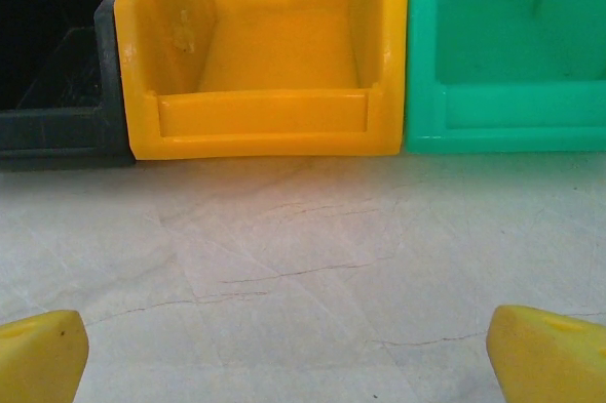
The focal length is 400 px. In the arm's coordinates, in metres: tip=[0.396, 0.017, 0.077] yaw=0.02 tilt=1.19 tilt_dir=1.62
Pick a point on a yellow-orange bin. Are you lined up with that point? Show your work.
Yellow-orange bin: pixel (262, 37)
Going straight down, the gripper lands at: (299, 399)
Offset right in the image: about -0.019 m
Offset up in the image: about 0.226 m
Image right, in the arm's axes = (cos(yaw), sin(yaw)) = (cos(0.02), sin(0.02)) = (1.000, 0.020)
Image up, in the arm's axes = (-sin(yaw), cos(yaw)) = (-0.020, 1.000)
Move = offset right * image right + offset up * image up = -0.019 * (1.000, 0.020) + 0.226 * (-0.020, 1.000) = (-0.024, 0.226) m
New position = tip + move = (0.396, 0.017) + (-0.024, 0.226) = (0.372, 0.243) m
Distance to move = sqrt((-0.024)^2 + 0.226^2) = 0.227 m
Lined up (within 0.02 m)? 0.227 >= 0.02, so no
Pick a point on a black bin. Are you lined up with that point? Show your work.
Black bin: pixel (39, 88)
Going straight down, the gripper lands at: (299, 399)
Offset right in the image: about -0.168 m
Offset up in the image: about 0.187 m
Image right, in the arm's axes = (cos(yaw), sin(yaw)) = (cos(0.02), sin(0.02)) = (1.000, 0.020)
Image up, in the arm's axes = (-sin(yaw), cos(yaw)) = (-0.020, 1.000)
Move = offset right * image right + offset up * image up = -0.168 * (1.000, 0.020) + 0.187 * (-0.020, 1.000) = (-0.172, 0.184) m
New position = tip + move = (0.396, 0.017) + (-0.172, 0.184) = (0.224, 0.201) m
Distance to move = sqrt((-0.172)^2 + 0.184^2) = 0.252 m
Lined up (within 0.02 m)? 0.252 >= 0.02, so no
